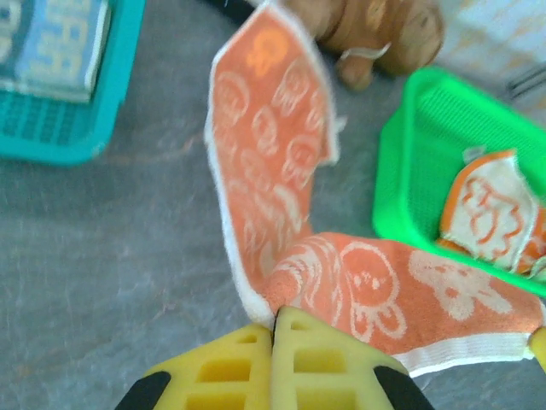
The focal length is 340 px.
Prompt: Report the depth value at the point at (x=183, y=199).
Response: Estimated at 0.374 metres.

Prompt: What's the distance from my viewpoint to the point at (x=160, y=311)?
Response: About 0.335 metres.

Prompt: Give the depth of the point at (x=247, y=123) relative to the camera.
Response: It's about 0.363 metres away.

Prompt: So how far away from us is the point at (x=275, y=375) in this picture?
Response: The point at (x=275, y=375) sits about 0.062 metres away.

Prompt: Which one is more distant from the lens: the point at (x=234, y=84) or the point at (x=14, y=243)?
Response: The point at (x=234, y=84) is further away.

